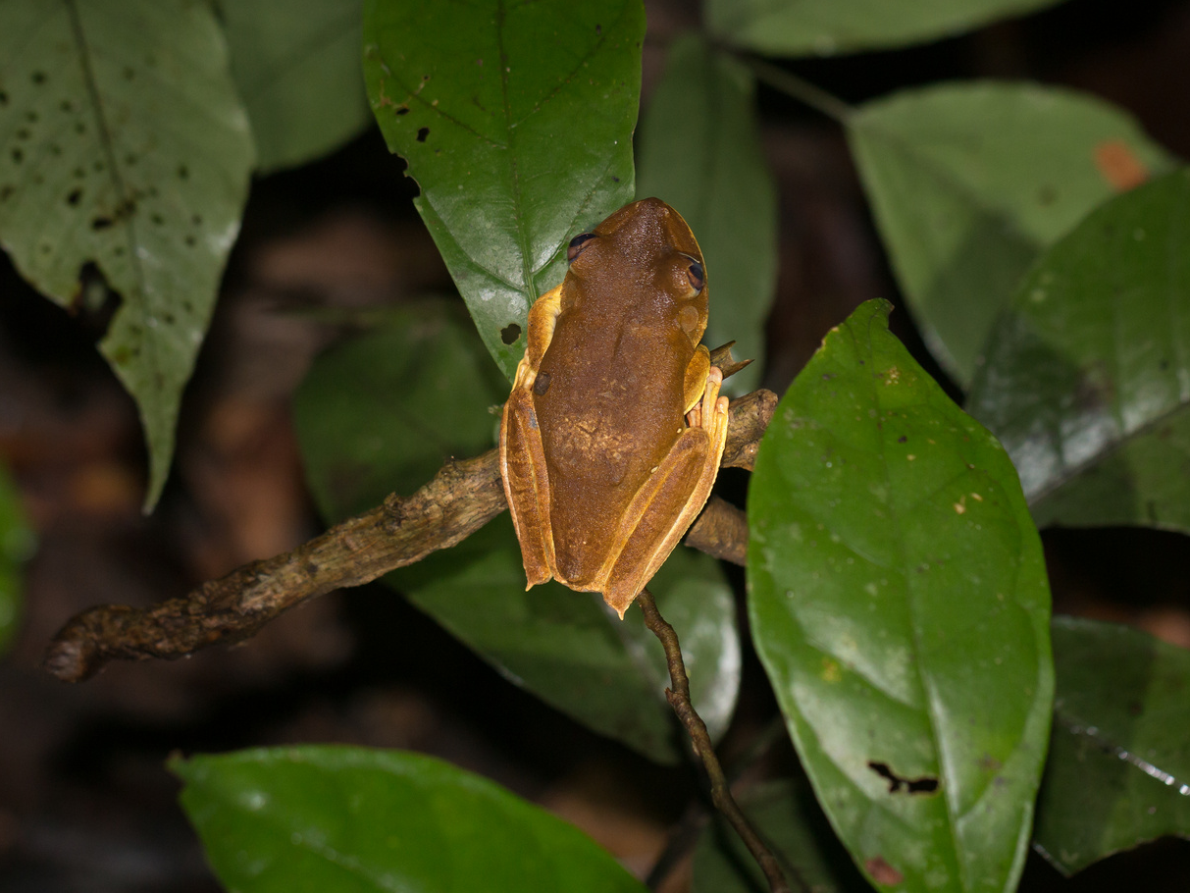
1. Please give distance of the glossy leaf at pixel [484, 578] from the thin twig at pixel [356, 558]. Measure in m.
0.044
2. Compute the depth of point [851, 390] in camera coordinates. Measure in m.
0.134
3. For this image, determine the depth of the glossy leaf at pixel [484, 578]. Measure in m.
0.185
